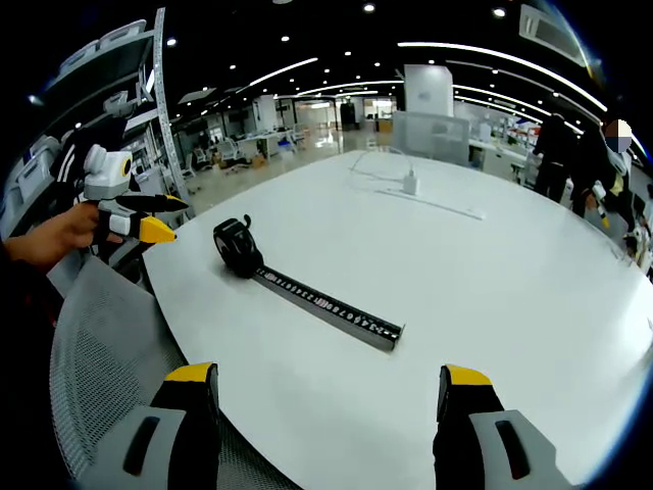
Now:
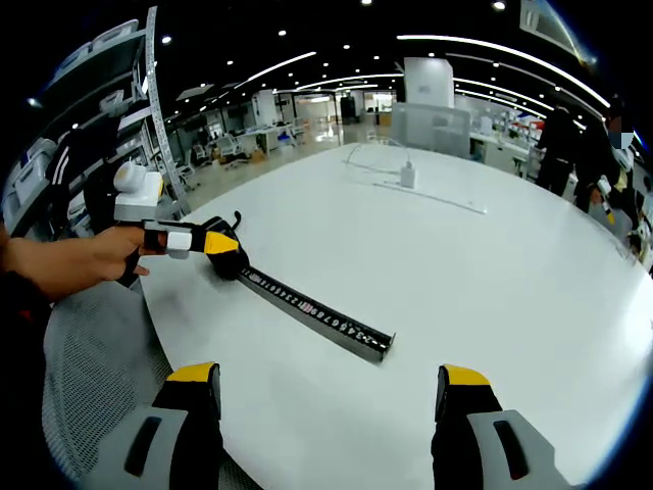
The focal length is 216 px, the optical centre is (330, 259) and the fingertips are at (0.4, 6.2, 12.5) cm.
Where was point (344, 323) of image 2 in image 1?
[358, 316]
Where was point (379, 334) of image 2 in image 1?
[390, 326]
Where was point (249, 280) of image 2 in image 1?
[264, 278]
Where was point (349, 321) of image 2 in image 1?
[362, 314]
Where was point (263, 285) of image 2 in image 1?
[279, 283]
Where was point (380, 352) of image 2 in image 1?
[391, 341]
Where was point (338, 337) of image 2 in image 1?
[352, 329]
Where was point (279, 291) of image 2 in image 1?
[294, 289]
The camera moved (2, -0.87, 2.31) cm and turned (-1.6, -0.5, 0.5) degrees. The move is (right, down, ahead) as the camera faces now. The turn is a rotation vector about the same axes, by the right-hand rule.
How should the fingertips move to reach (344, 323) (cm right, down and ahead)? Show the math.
Same point in image 1: (358, 316)
Lens distortion: too large to triangulate
Estimated depth: about 22.2 cm
Right of the camera: about 1.5 cm
Down from the camera: about 6.8 cm
From the fingertips = (right, down, depth) - fingertips = (1.5, 6.8, 22.2) - (0.4, 6.2, 12.5) = (1.1, 0.6, 9.7) cm
Between the fingers? no
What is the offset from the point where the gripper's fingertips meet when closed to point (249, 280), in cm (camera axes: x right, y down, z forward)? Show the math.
Same point in image 1: (264, 278)
Lens distortion: too large to triangulate
Estimated depth: about 29.3 cm
Right of the camera: about -11.5 cm
Down from the camera: about 3.0 cm
From the fingertips = (right, down, depth) - fingertips = (-11.5, 3.0, 29.3) - (0.4, 6.2, 12.5) = (-11.9, -3.2, 16.8) cm
Between the fingers? no
